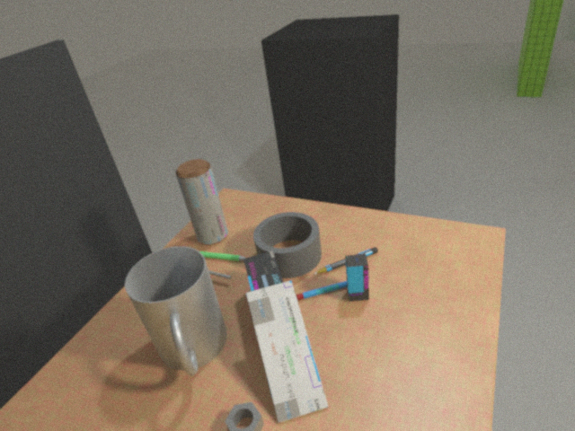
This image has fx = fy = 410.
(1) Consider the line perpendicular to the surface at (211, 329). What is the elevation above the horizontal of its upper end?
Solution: Around 1 deg
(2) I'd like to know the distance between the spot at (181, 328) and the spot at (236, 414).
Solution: Around 10.5 cm
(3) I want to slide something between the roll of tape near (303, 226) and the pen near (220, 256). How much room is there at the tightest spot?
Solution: Around 1.2 cm
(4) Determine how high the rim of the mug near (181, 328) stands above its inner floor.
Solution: Around 11.4 cm
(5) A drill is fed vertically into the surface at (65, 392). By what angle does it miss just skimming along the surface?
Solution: Around 90 deg
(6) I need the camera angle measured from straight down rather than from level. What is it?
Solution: Around 55 deg
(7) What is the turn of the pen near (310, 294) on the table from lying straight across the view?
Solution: Around 14 deg
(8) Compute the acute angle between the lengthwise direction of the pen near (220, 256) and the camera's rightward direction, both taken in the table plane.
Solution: Around 16 deg
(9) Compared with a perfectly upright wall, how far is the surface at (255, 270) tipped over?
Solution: Around 90 deg
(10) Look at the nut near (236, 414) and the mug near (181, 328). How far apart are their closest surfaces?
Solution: Around 5.2 cm
